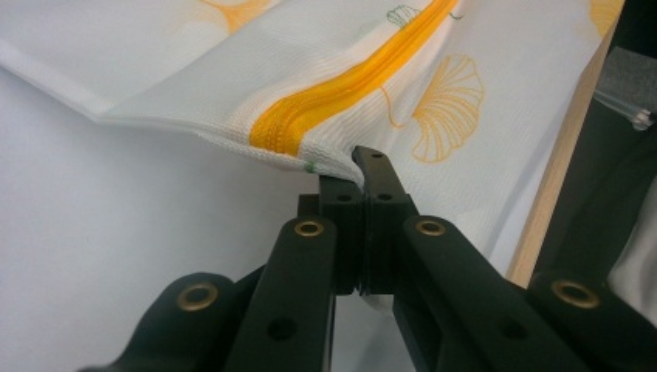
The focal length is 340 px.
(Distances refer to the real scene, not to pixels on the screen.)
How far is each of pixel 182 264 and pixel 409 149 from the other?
0.339 ft

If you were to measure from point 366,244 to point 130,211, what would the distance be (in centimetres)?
9.7

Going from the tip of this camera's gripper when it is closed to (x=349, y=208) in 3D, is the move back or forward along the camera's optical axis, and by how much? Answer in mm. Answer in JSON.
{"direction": "back", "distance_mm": 29}

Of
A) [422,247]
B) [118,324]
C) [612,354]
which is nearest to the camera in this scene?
[612,354]

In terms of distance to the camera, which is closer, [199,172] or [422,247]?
[422,247]

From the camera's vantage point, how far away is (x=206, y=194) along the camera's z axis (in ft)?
0.443

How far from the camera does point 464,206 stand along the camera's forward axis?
0.441 ft

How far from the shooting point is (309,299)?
0.056m

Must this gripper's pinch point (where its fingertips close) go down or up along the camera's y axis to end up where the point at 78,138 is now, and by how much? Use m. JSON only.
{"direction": "up", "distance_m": 0.022}

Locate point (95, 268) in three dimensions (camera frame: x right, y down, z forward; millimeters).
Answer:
(-82, 29, 117)

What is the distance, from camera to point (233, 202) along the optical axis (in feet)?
0.441

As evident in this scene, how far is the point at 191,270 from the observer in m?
0.120

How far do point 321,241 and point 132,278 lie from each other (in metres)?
0.083

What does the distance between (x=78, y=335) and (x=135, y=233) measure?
3.6 centimetres

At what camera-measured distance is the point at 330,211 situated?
0.083 m

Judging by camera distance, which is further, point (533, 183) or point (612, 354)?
point (533, 183)

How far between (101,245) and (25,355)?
0.122 feet

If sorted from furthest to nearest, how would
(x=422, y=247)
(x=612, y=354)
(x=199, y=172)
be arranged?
(x=199, y=172) > (x=422, y=247) > (x=612, y=354)

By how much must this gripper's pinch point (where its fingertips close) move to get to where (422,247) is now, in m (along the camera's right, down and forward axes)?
(0.009, 0.011, -0.043)

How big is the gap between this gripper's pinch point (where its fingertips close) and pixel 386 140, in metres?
0.047

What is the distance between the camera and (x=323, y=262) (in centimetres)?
6.5

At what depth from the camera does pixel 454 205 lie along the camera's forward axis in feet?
0.440

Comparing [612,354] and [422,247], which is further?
[422,247]

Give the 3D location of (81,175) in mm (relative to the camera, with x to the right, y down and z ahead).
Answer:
(-100, -4, 134)

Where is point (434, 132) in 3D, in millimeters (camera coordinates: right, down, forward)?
(49, -25, 156)

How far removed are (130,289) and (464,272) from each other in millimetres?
109

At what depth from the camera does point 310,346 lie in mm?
48
